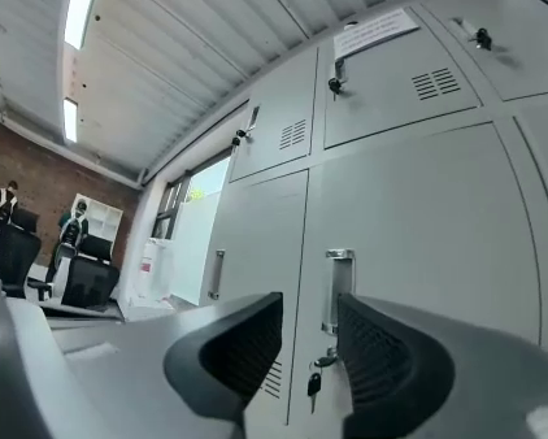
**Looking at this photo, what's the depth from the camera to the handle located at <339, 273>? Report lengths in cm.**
24.2 centimetres

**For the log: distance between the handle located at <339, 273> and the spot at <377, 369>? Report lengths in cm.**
17.8 centimetres

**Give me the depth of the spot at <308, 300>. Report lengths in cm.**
26.4 centimetres

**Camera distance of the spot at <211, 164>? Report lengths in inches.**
106.3 inches

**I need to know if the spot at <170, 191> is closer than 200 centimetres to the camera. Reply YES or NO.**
NO

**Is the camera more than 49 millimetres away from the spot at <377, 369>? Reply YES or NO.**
YES

